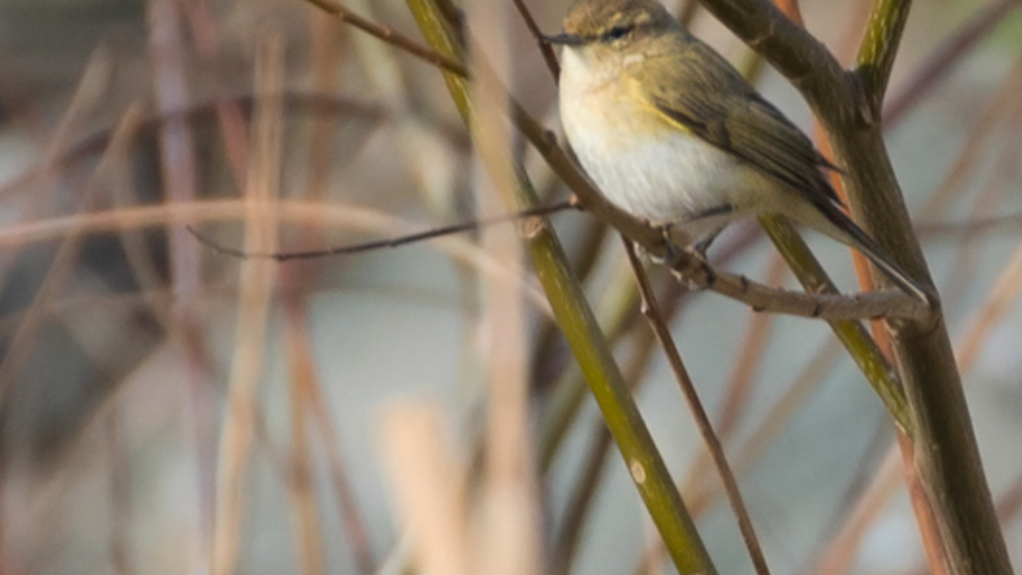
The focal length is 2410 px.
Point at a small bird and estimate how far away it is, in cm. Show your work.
Pixel: (687, 130)
Endpoints: (556, 33), (926, 303)
Span in pixels = sqrt((926 - 556)^2 + (303 - 33)^2) = 458 px
Real span: about 9.8 cm
Distance = focal length * real span / span in pixels = 2410 * 9.8 / 458 = 51.6 cm
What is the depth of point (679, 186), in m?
0.511
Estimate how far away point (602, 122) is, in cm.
53.2
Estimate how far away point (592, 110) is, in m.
0.535
